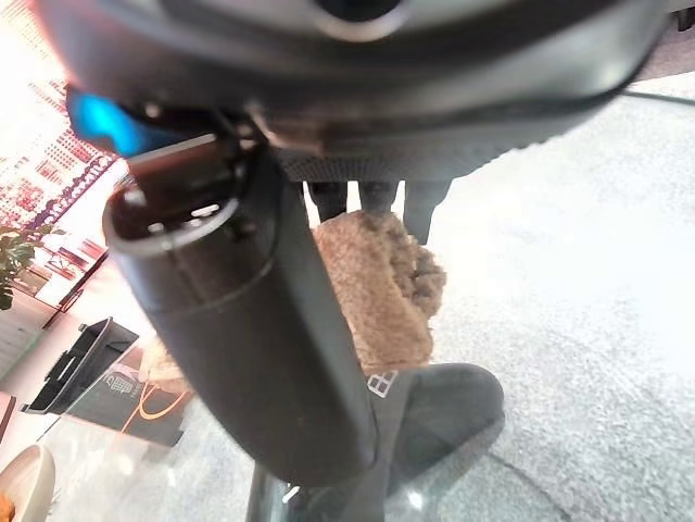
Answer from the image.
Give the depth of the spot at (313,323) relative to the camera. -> approximately 2.8 in
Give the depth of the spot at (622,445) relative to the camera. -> approximately 13.3 in
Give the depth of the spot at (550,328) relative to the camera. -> approximately 17.8 in
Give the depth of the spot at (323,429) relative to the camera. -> approximately 3.3 in
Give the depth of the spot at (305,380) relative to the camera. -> approximately 2.9 in
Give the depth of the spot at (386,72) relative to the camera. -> approximately 1.8 in
